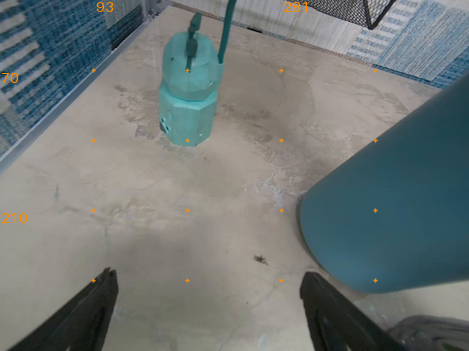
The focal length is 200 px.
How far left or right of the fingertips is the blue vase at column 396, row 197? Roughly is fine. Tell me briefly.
From here, 105mm right.
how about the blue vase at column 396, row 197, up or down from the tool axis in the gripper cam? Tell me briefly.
The gripper should go up.
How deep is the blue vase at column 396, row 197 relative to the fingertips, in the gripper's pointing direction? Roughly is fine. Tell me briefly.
About 31mm.
